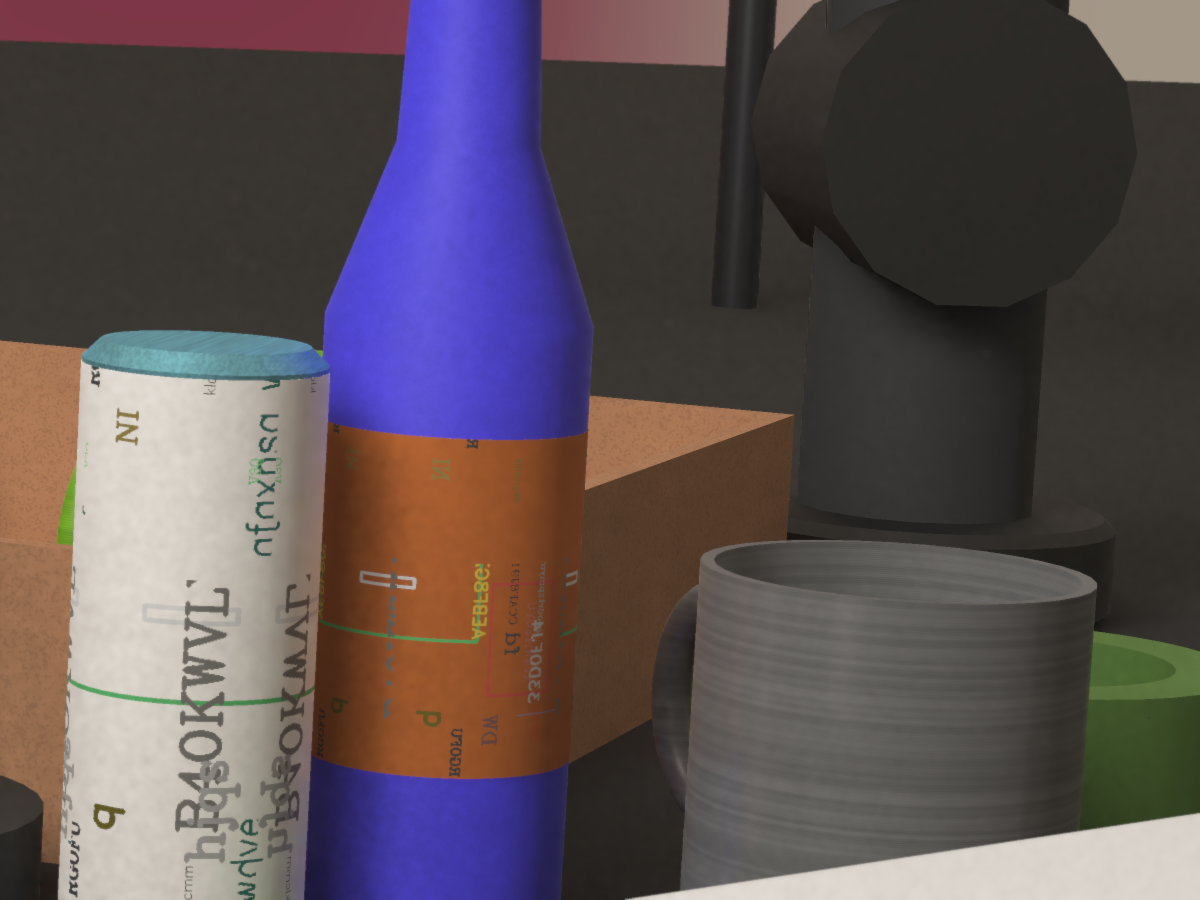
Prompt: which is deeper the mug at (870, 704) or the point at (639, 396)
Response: point at (639, 396)

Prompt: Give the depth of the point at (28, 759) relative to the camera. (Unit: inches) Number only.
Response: 40.4

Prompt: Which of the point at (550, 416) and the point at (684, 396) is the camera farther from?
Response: point at (684, 396)

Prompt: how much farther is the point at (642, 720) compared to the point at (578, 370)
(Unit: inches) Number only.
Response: 11.3

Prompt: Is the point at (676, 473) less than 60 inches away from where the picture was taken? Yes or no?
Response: yes

